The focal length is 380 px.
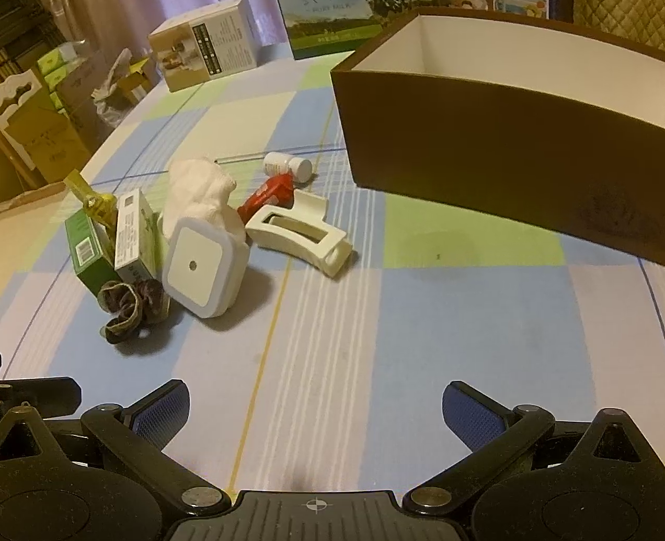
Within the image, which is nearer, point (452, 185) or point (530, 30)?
point (452, 185)

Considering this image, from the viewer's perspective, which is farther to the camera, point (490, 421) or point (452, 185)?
point (452, 185)

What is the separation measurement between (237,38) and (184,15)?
15.1cm

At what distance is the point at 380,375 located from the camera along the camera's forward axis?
0.245m

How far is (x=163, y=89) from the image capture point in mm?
705

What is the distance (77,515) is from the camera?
0.042 meters

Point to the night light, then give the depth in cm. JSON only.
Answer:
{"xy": [205, 269], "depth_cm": 27.8}

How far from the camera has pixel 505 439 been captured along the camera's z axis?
0.073 metres

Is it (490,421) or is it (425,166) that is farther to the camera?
(425,166)

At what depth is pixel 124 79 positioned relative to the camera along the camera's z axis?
1.051m

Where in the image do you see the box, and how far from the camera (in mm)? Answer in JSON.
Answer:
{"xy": [526, 164], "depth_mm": 262}

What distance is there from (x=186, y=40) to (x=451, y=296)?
650 millimetres

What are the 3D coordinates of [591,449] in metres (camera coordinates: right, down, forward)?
(0.054, 0.036, 0.062)

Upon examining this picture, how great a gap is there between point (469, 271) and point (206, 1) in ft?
5.572

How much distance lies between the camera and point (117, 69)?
1.074 m

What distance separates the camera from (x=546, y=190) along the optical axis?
269 millimetres

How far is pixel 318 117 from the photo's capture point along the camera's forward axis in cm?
48.0

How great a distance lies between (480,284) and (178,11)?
5.827ft

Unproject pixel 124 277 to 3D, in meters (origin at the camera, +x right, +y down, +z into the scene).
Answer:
(-0.182, 0.004, 0.311)
